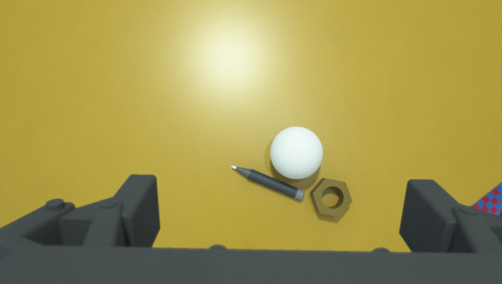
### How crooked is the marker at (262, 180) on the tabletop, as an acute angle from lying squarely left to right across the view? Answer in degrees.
23

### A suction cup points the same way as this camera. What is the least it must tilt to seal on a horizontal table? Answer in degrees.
5

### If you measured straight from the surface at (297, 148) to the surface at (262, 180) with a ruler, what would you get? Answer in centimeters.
6.4

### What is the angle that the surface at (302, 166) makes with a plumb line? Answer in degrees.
56

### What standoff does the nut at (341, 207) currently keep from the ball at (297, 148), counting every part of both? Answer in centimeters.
1.5

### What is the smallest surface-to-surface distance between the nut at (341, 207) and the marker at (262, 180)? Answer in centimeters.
0.7

